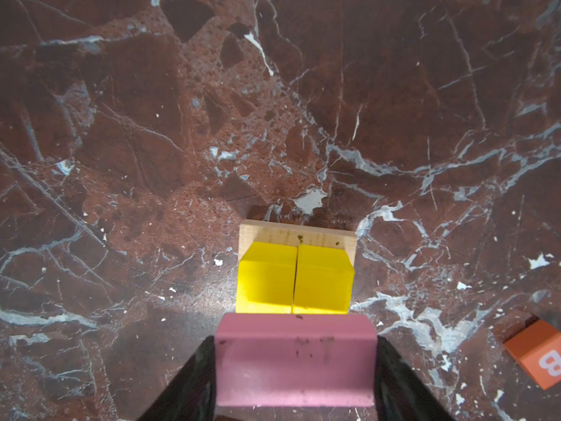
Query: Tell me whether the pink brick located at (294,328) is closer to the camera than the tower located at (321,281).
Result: Yes.
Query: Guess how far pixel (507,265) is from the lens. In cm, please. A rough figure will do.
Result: 15 centimetres.
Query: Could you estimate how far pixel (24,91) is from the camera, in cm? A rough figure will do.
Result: 17 centimetres.
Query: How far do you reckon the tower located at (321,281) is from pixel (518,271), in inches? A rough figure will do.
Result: 6 inches.
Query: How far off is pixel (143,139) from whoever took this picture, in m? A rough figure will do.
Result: 0.17 metres.
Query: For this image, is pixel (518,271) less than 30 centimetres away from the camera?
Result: Yes.
